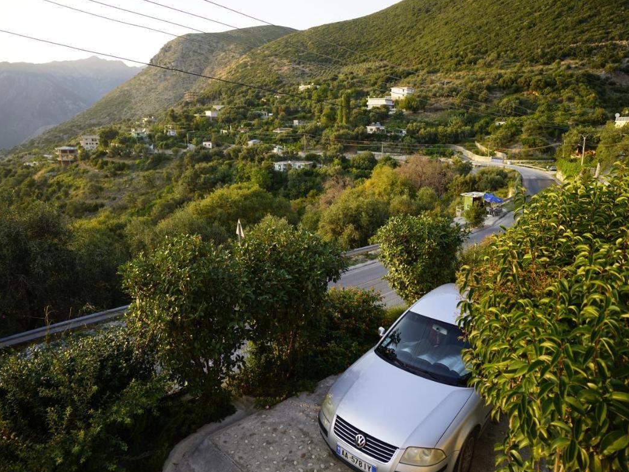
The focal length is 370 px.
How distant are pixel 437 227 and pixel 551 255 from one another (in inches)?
169

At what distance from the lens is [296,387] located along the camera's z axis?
5036 millimetres

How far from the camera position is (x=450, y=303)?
4877 millimetres

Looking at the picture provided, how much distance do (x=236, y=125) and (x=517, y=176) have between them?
51524 millimetres

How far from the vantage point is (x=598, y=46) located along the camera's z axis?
205ft

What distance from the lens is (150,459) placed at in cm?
375

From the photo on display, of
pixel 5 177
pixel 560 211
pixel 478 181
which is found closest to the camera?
pixel 560 211

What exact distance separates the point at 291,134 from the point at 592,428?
6438 centimetres

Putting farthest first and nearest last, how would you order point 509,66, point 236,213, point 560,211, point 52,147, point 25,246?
point 52,147, point 509,66, point 236,213, point 25,246, point 560,211

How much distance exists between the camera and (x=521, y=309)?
2279mm

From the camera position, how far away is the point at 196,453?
3.98 m

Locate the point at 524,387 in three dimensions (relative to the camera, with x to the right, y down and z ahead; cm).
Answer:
(102, 73, 175)

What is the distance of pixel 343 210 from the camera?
73.5ft

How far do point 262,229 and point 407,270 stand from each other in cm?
301

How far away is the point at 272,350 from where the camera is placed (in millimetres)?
5164

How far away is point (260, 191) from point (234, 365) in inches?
1139

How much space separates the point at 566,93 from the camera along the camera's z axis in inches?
2162

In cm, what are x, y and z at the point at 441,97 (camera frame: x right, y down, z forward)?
(2212, -2409, 6390)

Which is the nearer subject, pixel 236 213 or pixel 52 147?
pixel 236 213

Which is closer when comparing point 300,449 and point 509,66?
point 300,449

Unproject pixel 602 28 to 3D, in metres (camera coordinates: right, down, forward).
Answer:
(52.02, -37.46, 64.65)

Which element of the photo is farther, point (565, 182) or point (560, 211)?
point (565, 182)

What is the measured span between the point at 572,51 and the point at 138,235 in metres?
77.7
